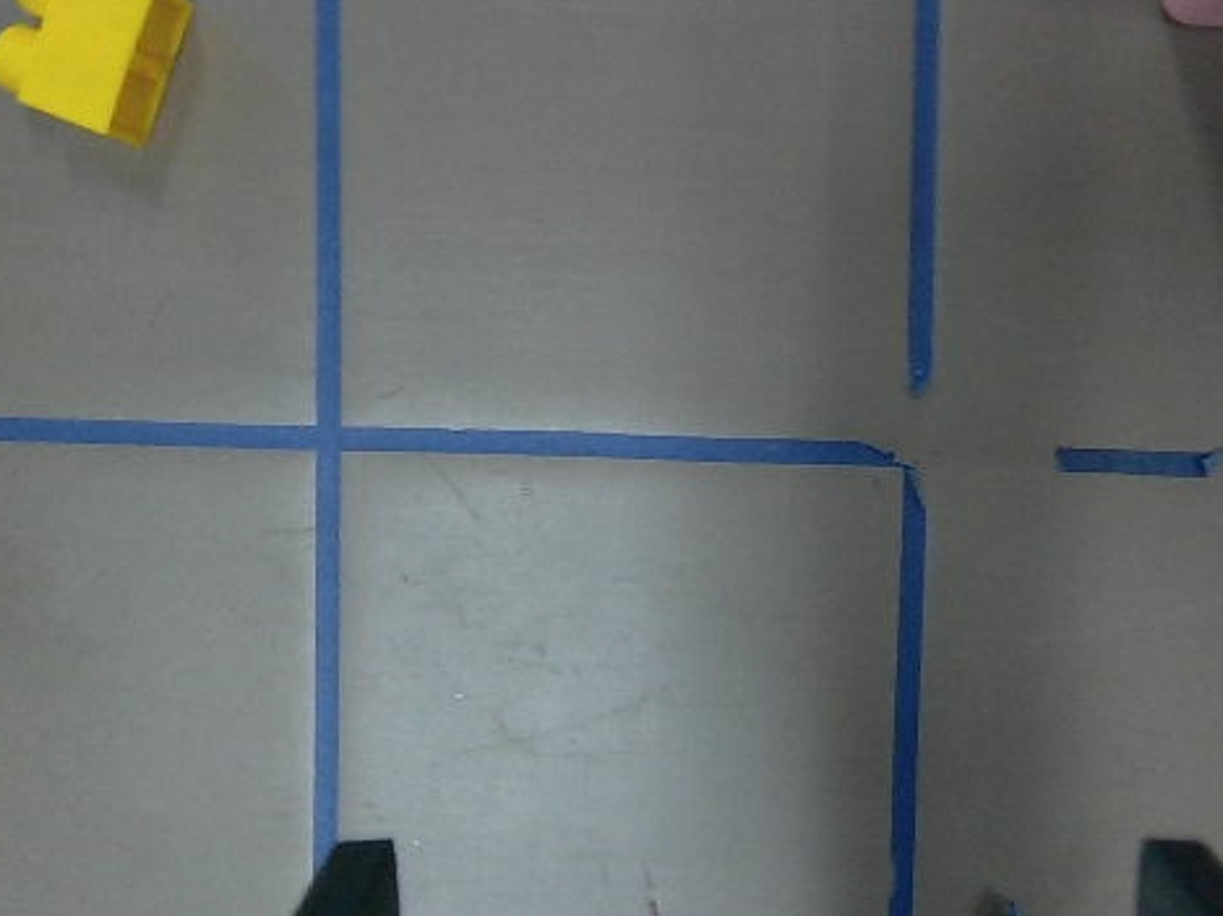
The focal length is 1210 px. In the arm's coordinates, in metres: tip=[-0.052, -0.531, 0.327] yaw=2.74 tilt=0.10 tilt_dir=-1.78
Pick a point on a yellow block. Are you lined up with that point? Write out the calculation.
Yellow block: pixel (92, 66)
Where the gripper would land: (736, 552)
Error right in the image ≈ -0.241 m
Error up in the image ≈ 0.194 m
Image right, in the arm's axes = (cos(yaw), sin(yaw)) = (cos(2.74), sin(2.74)) = (-0.920, 0.391)
Image up, in the arm's axes = (-sin(yaw), cos(yaw)) = (-0.391, -0.920)
Move = error right · image right + error up · image up = -0.241 · (-0.920, 0.391) + 0.194 · (-0.391, -0.920) = (0.146, -0.273) m
New position = tip + move = (-0.052, -0.531) + (0.146, -0.273) = (0.094, -0.804) m
Distance to move = √(0.146² + (-0.273)²) = 0.310 m
Lined up (within 0.02 m)? 0.310 ≥ 0.02, so no
